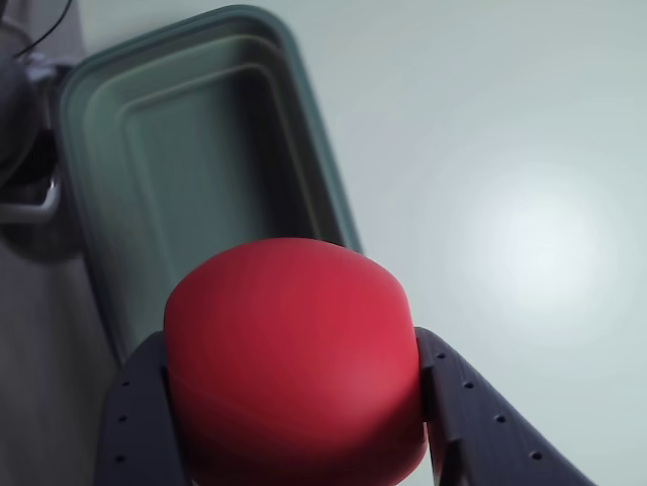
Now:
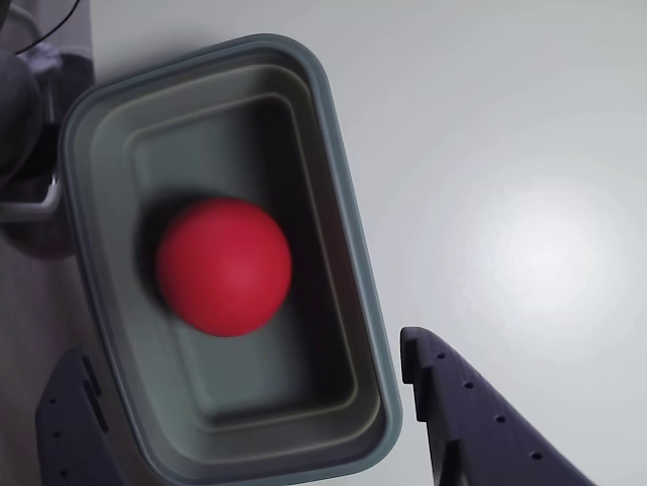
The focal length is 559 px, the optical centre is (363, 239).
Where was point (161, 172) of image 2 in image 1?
[150, 144]
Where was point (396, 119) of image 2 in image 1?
[371, 89]
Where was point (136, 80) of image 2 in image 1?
[126, 51]
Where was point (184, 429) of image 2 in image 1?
hidden
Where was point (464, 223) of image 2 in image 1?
[439, 184]
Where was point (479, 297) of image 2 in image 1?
[457, 255]
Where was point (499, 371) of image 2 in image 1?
[481, 329]
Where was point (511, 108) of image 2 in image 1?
[481, 76]
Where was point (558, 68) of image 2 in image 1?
[527, 37]
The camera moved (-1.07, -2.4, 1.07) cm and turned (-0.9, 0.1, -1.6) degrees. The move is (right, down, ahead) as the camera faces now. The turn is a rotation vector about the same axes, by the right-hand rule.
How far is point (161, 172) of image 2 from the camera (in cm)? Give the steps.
Match in image 1: (150, 144)
Lens distortion: too large to triangulate
Depth by eye ≈ 25.7 cm
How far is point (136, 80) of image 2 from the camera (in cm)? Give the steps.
Match in image 1: (126, 51)
Lens distortion: too large to triangulate
Depth by eye ≈ 19.1 cm
